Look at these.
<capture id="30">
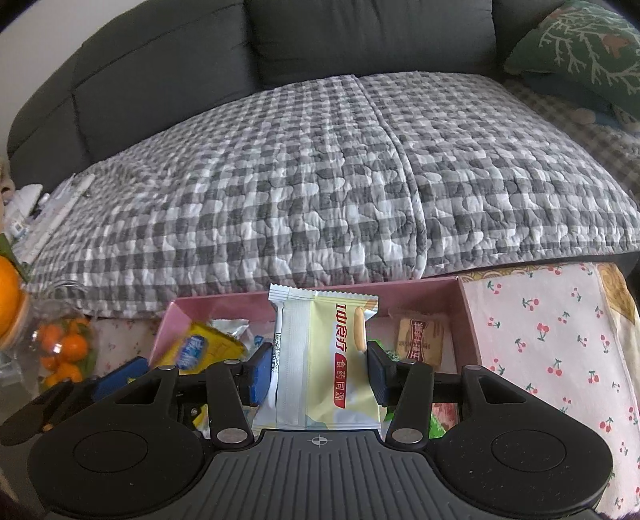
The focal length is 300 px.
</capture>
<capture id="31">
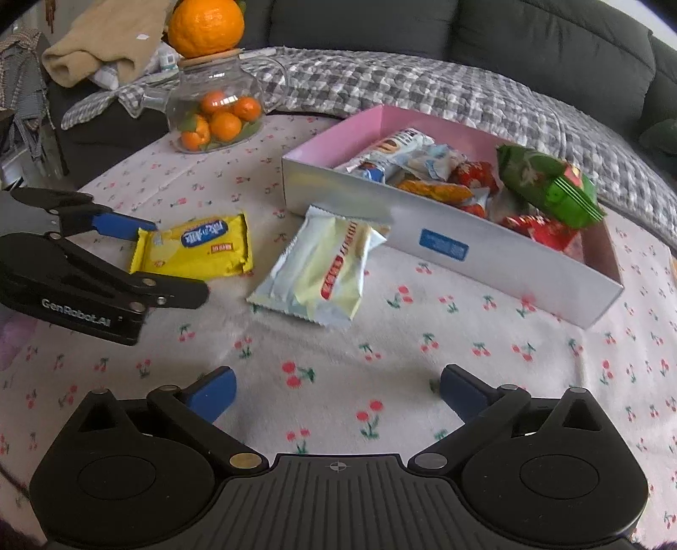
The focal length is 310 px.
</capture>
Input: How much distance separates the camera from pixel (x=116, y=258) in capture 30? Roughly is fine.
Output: 0.29 m
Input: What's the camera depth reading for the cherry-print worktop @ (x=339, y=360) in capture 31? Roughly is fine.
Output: 0.16 m
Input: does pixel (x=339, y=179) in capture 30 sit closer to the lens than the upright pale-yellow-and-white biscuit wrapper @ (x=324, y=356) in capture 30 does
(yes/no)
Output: No
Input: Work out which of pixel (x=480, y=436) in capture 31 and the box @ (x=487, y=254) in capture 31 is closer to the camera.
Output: Pixel (x=480, y=436) in capture 31
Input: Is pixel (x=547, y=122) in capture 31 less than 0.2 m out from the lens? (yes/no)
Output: No
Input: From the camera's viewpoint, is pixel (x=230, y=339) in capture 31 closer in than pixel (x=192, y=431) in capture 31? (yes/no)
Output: No
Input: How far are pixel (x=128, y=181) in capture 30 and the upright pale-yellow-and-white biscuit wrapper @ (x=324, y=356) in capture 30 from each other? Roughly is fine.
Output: 0.49 m
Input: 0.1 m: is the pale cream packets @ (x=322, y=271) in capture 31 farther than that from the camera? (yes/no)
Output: Yes
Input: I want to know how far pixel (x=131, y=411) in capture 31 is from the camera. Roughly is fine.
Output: 0.07 m
